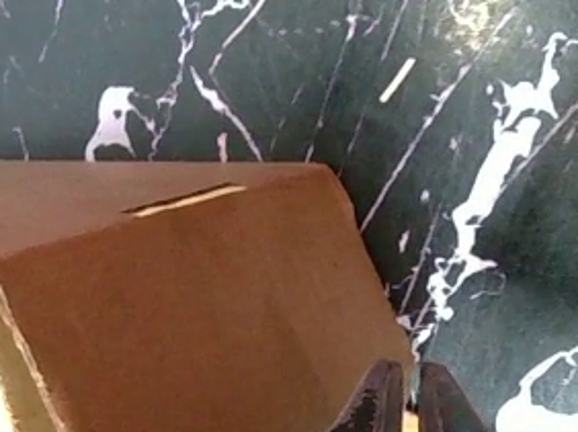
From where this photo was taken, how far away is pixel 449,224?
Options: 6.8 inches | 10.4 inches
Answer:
6.8 inches
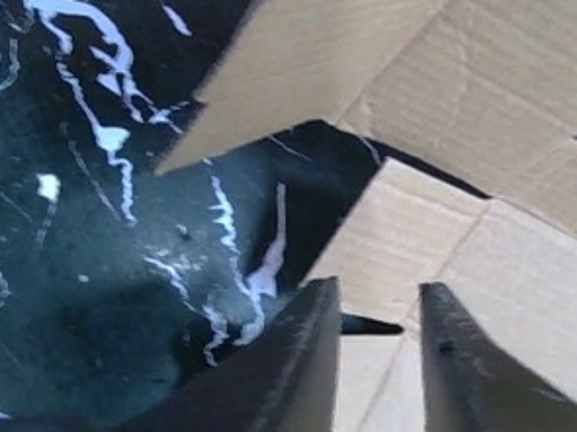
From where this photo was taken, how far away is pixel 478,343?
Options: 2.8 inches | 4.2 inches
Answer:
4.2 inches
